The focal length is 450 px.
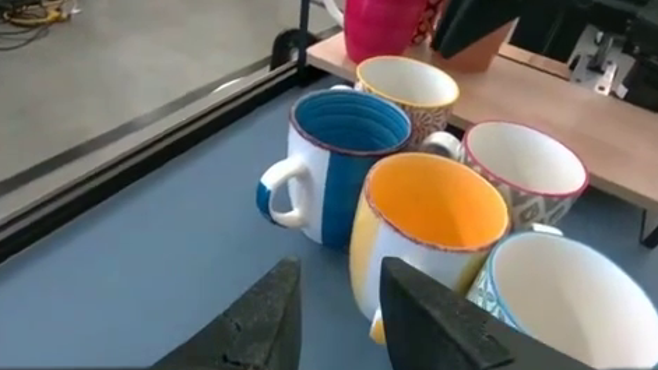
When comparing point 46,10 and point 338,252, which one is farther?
point 46,10

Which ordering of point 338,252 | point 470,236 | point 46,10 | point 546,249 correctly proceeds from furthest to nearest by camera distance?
1. point 46,10
2. point 338,252
3. point 470,236
4. point 546,249

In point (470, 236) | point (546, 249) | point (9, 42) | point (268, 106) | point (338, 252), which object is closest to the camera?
point (546, 249)

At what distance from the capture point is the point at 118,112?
2013mm

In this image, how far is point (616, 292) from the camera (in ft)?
0.78

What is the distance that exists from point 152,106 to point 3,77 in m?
0.76

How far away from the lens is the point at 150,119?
2.01 m

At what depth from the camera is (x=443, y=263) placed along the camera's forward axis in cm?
24.8

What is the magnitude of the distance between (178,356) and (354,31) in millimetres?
491

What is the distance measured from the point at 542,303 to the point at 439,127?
0.16 meters

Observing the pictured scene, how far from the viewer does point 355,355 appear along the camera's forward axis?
0.29 metres

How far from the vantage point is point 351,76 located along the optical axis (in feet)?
1.71

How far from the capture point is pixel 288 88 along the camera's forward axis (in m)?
0.54

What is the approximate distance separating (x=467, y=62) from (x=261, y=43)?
2409mm

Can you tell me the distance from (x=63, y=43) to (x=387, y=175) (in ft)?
8.95

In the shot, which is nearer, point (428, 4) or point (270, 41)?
point (428, 4)

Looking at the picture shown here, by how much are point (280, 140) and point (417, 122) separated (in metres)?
0.16

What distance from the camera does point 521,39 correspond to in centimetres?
105.6

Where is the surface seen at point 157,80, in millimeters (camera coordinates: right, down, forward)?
(-883, -537, 2279)

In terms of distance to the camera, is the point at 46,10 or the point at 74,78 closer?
the point at 74,78

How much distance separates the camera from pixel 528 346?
65mm

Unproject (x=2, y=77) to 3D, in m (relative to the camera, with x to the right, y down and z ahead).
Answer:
(-1.579, -0.521, 2.085)

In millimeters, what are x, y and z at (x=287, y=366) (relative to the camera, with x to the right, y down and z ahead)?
(-7, 32, 77)
